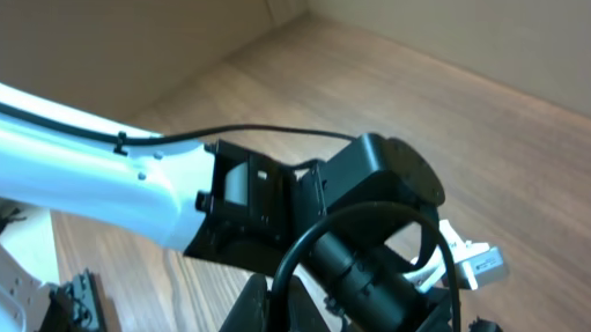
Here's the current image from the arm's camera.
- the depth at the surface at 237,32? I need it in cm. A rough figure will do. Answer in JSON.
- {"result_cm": 95}
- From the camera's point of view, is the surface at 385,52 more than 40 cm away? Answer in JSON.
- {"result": true}
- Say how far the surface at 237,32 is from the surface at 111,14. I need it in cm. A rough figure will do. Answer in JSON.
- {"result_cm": 30}
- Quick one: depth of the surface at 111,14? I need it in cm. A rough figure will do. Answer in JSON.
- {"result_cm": 77}
